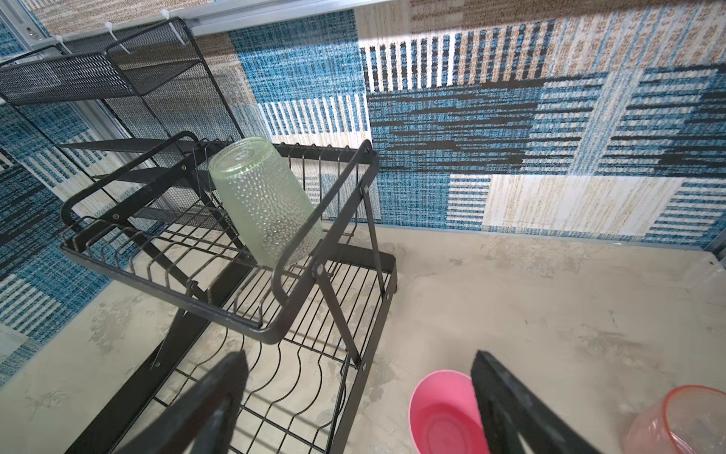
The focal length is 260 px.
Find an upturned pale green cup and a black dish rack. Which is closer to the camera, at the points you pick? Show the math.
Upturned pale green cup: at (267, 201), depth ≈ 21.2 cm
Black dish rack: at (219, 310), depth ≈ 17.0 cm
Compare the depths: 17.0 < 21.2
Closer: black dish rack
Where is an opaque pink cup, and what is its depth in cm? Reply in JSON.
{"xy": [443, 412], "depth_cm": 30.7}
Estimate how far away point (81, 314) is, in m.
0.52
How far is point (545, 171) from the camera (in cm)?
42.1
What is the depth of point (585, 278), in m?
0.40
